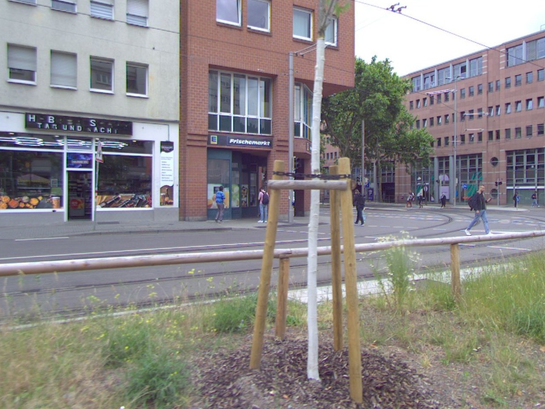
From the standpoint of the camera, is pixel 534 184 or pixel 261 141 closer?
pixel 261 141

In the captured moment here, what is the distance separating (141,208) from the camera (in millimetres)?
19454

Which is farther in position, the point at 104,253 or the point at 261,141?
the point at 261,141

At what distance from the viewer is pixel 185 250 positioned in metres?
10.6

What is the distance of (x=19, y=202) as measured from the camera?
17339 mm

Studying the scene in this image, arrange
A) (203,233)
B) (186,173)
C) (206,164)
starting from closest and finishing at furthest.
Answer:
(203,233)
(186,173)
(206,164)

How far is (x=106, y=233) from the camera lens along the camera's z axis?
14.7 meters

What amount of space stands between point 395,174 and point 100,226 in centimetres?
6165

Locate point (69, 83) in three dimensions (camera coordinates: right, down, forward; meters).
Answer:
(-8.43, -4.83, 18.04)

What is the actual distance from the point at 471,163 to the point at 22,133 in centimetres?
5529

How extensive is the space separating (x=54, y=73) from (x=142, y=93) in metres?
3.42

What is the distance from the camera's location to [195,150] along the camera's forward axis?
67.5 feet

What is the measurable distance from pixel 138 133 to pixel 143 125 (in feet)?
1.49

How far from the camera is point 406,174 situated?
2716 inches

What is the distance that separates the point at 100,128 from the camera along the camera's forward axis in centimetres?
1833

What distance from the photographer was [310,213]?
309 cm

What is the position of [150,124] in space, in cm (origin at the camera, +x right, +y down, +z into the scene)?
(-546, -345, 1939)

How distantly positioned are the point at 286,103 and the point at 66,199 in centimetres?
1168

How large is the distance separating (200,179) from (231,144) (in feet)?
7.99

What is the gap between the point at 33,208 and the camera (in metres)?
17.5

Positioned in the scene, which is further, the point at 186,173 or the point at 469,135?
the point at 469,135

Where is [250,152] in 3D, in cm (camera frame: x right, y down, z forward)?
(-128, -297, 2556)

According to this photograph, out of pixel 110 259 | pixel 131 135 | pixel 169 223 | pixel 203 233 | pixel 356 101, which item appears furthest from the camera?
pixel 356 101
